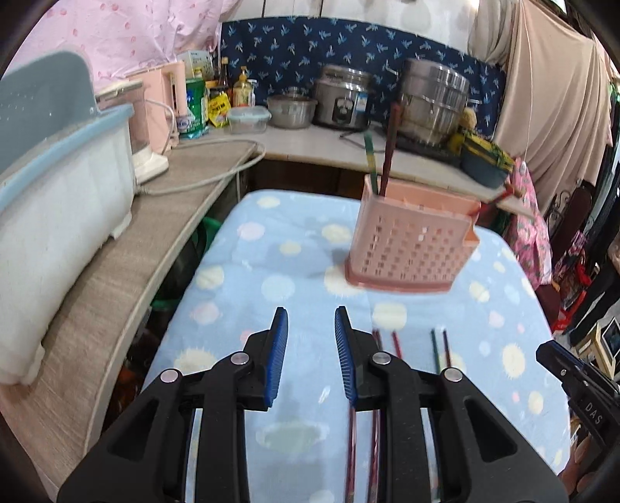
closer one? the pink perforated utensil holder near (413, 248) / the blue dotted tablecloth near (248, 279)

The pink perforated utensil holder is closer.

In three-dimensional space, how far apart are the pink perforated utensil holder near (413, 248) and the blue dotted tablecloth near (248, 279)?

229 mm or so.

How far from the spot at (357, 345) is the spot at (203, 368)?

I'd say 221 mm.

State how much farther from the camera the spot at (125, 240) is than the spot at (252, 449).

Roughly 99 mm farther from the camera.

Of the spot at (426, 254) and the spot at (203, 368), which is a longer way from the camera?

That would be the spot at (426, 254).

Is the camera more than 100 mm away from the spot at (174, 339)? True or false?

True.

